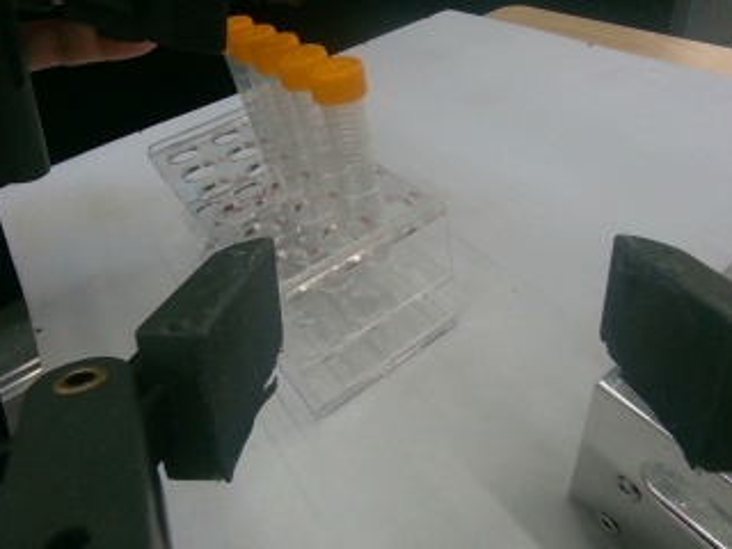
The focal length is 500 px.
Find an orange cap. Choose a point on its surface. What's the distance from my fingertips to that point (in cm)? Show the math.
Where the fingertips would meet: pixel (446, 303), depth ≈ 11.2 cm
Orange cap: pixel (337, 78), depth ≈ 17.6 cm
Forward = object depth - fingertip depth = 17.6 - 11.2 = 6.4 cm
Right of the fingertips ≈ -3.3 cm
Down from the fingertips ≈ -7.6 cm
Straight-line distance = √(forward² + right² + down²) = √(6.4² + (-3.3)² + (-7.6)²) = 10.5 cm
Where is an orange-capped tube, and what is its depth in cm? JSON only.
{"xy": [277, 44], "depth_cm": 20.7}
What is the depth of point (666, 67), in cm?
41.1
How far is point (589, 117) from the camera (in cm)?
36.9
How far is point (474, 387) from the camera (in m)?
0.217
